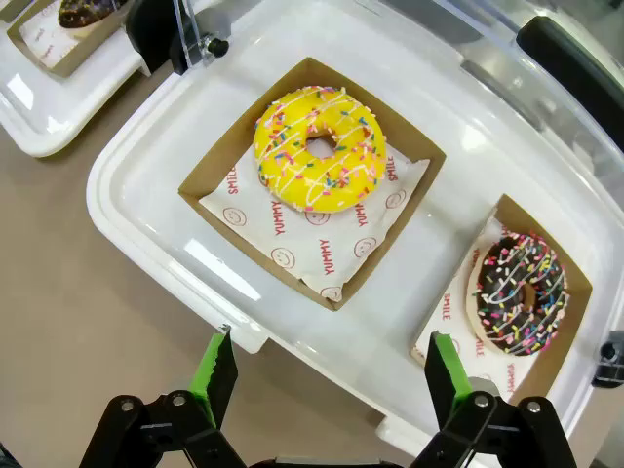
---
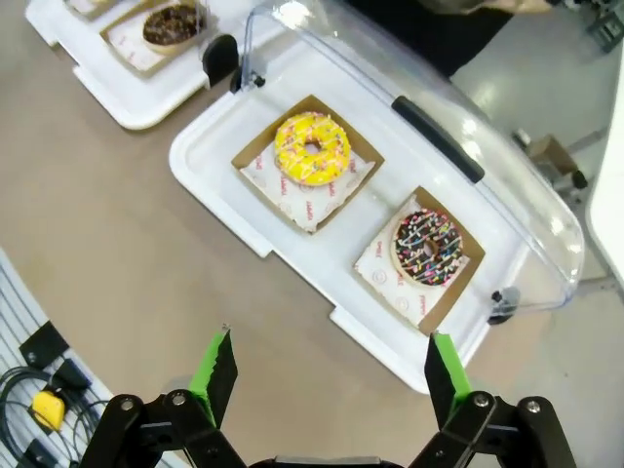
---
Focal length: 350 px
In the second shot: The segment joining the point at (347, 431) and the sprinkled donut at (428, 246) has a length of 24.9 centimeters.
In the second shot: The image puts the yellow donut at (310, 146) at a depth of 44.2 centimeters.
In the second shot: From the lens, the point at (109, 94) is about 39.3 centimeters away.
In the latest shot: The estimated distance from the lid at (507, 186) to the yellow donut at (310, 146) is 25.1 centimeters.
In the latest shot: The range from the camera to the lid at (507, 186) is 27.4 centimeters.
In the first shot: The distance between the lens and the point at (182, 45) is 20.7 centimeters.
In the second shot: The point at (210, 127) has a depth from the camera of 40.7 centimeters.
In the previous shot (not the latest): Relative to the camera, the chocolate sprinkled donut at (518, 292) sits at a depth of 22.2 centimeters.
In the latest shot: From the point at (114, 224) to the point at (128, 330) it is 12.9 centimeters.
